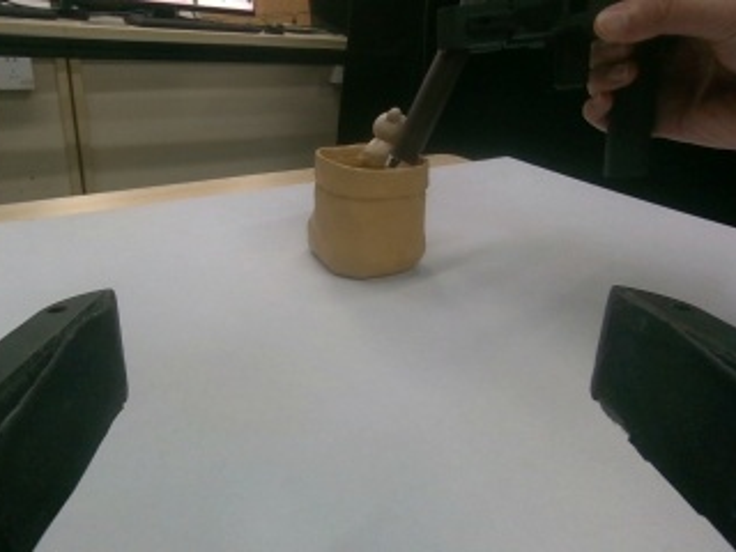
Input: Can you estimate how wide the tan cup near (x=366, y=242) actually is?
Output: 7 centimetres
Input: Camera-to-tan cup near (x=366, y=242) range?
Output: 33 centimetres
